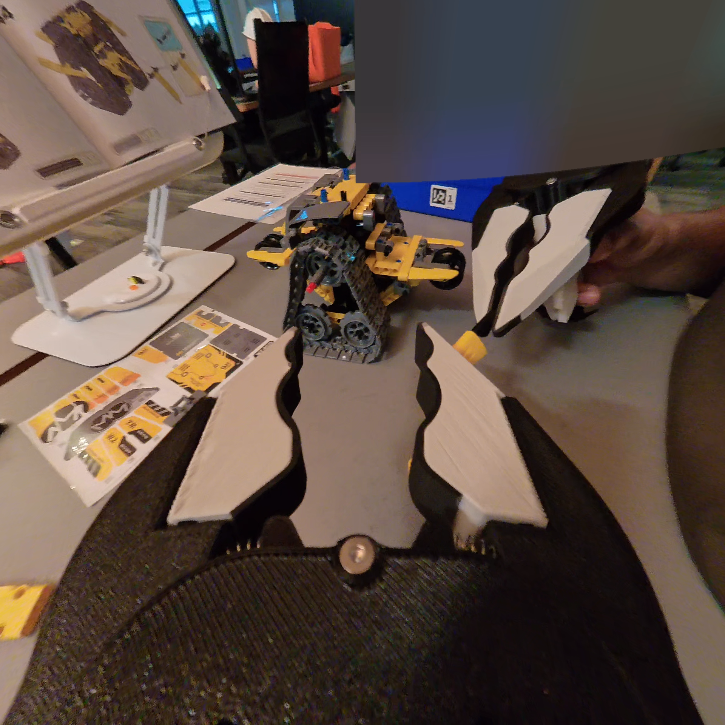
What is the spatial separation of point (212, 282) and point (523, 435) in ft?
1.36

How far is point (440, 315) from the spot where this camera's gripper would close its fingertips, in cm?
19.2

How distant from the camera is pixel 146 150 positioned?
10.96 inches

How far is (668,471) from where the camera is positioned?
0.20 metres

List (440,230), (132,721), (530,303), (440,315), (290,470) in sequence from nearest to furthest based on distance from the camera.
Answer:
(132,721) < (290,470) < (530,303) < (440,315) < (440,230)

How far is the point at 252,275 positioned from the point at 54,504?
11.68 inches

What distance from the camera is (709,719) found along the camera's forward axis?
130 mm

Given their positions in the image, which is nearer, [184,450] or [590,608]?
[590,608]

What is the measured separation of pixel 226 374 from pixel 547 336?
0.31 m

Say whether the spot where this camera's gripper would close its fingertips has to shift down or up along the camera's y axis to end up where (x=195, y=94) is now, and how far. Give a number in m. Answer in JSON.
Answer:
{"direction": "up", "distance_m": 0.275}

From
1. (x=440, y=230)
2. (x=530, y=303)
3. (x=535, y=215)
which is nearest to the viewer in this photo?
(x=530, y=303)

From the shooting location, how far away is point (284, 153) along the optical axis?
6.259 ft

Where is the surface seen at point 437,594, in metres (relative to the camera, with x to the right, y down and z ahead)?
(0.012, 0.036, 0.047)

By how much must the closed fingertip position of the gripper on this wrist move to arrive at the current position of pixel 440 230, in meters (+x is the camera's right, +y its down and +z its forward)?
(0.117, -0.182, 0.301)

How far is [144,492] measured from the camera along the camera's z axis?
0.216 feet

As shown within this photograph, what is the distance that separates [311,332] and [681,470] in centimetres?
29.1

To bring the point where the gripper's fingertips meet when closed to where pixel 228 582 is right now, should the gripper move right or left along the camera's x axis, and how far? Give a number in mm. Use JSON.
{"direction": "left", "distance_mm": 21}

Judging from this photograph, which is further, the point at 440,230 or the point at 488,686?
the point at 440,230

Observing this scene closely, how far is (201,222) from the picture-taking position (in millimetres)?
539

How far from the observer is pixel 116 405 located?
0.27 metres

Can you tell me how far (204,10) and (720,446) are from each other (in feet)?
25.86

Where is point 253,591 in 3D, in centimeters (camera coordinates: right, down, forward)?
(-1.7, 3.6, 4.7)

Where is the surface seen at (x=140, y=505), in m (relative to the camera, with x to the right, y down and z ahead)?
(-0.046, 0.030, 0.063)

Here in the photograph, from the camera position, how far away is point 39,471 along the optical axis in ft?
0.76

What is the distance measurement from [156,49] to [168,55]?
14 millimetres

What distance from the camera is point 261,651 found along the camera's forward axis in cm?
4.2

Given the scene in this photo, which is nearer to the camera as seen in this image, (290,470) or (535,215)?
(290,470)
